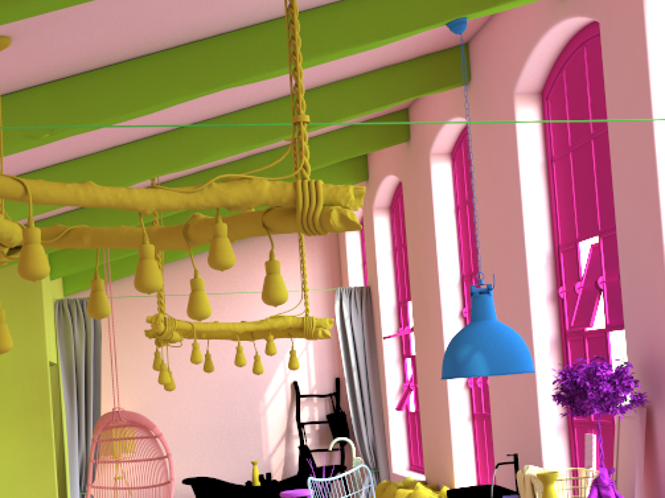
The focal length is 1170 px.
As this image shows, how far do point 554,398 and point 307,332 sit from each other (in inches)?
171

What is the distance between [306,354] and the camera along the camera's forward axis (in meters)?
14.5

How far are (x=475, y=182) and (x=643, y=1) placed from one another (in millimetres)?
3076

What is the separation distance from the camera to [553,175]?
7.65 m

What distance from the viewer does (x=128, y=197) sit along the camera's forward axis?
412 centimetres

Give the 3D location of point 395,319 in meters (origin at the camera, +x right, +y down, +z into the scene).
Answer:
(0.68, 0.75, 12.46)

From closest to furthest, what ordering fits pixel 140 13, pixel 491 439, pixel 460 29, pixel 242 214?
pixel 242 214 < pixel 140 13 < pixel 460 29 < pixel 491 439

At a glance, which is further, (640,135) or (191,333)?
(191,333)

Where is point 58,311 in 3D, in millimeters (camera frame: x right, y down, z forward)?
(-2839, 655, 12373)

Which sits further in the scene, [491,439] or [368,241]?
[368,241]

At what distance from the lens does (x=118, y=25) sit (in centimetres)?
564

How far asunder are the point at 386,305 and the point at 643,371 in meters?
6.66

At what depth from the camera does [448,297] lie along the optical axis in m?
9.90

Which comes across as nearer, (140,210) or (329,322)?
(140,210)

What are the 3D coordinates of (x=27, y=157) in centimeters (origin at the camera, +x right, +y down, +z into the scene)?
(-194, -57, 767)

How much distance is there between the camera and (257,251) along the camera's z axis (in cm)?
1458

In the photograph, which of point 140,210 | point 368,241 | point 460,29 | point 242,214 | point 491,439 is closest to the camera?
point 140,210

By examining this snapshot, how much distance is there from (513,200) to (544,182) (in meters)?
0.24

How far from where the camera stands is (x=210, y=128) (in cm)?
833

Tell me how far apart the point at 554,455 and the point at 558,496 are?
4.64ft

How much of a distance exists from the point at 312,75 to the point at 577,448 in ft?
10.0

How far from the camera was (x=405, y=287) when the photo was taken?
39.8 ft

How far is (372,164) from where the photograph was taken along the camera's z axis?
1242cm
